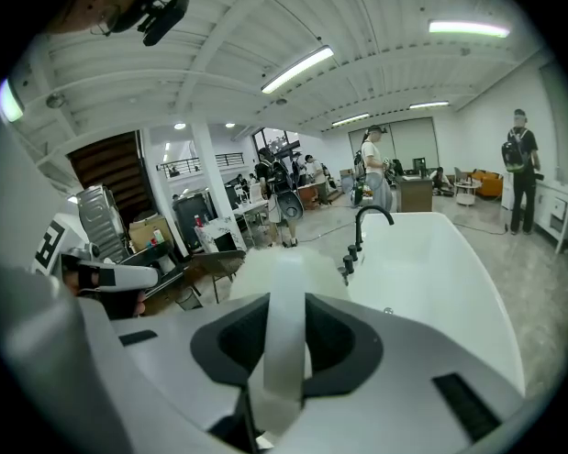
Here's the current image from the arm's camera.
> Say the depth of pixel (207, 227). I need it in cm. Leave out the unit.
173.7
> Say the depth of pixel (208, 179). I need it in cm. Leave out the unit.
216.4
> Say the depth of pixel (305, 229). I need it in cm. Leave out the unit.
282.8
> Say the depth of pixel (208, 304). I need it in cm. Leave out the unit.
140.7
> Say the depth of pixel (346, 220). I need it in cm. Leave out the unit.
267.0
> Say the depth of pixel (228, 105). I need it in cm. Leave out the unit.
209.7
